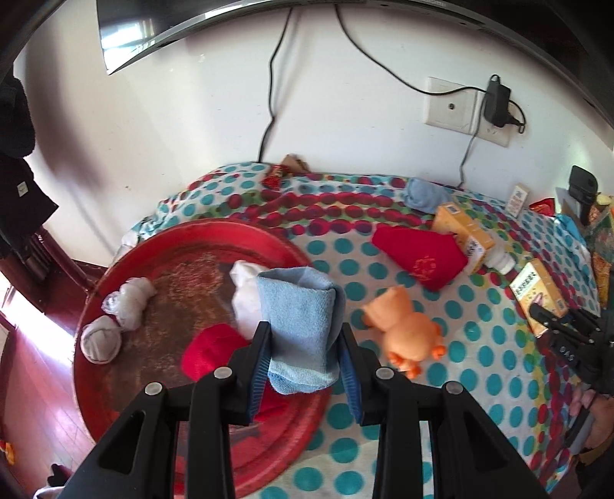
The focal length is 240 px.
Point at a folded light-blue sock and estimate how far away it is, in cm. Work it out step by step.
Location: (299, 330)
Endpoints: (271, 333), (342, 324)
Span in the image = √((342 - 271)² + (333 - 324)²) = 72 px
Actual span ≈ 3.2 cm
Distance from the camera = focal length · actual span / span in the image = 240 · 3.2 / 72 = 10.7 cm
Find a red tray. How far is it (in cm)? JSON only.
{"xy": [115, 269], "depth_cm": 25.5}
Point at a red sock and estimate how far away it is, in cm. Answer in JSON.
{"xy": [209, 347], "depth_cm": 17.4}
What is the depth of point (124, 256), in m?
0.27
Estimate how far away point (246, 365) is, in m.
0.08
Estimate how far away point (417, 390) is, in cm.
6.8
